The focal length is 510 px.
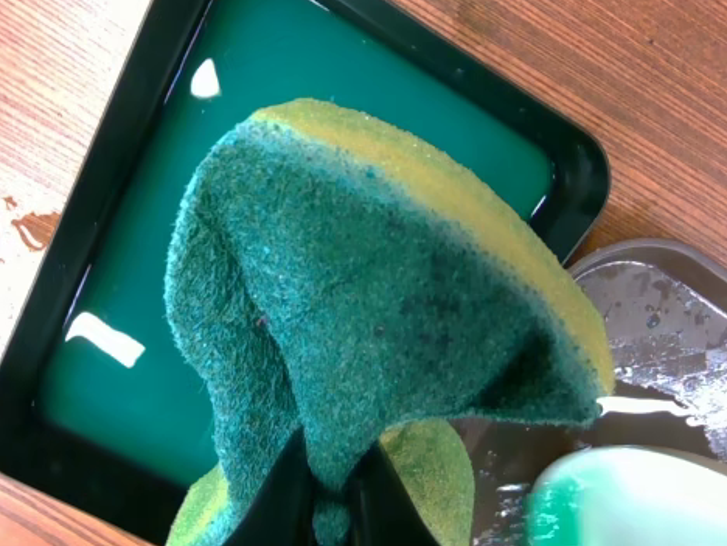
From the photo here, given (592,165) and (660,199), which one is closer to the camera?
(592,165)

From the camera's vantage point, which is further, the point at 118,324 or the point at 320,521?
the point at 118,324

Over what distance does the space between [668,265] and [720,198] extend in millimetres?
39

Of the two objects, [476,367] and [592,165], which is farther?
[592,165]

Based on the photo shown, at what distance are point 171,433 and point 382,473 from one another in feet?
0.760

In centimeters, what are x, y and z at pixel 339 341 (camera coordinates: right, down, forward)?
(-0.4, 1.0, 7.4)

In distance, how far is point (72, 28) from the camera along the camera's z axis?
0.215 m

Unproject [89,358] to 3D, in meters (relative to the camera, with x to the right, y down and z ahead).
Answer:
(-0.144, 0.045, 0.255)

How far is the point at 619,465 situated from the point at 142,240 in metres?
0.270

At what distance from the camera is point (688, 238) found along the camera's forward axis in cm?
25.0

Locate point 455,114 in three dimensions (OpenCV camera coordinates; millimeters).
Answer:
(41, -70, 227)

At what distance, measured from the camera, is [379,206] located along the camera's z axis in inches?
2.77

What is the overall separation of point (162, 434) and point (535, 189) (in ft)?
0.756

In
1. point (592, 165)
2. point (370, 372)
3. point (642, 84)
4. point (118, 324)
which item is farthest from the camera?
point (118, 324)

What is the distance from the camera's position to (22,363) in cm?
23.2

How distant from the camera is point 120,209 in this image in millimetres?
232

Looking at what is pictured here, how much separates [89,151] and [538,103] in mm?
172

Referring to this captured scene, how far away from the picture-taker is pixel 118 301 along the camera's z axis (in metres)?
0.247

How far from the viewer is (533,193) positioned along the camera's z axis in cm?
23.6

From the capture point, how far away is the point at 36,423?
0.259 m

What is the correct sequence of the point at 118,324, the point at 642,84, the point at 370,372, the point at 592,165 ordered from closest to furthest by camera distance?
the point at 370,372 → the point at 592,165 → the point at 642,84 → the point at 118,324

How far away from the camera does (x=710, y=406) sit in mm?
273

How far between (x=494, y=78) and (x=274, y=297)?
0.149 metres
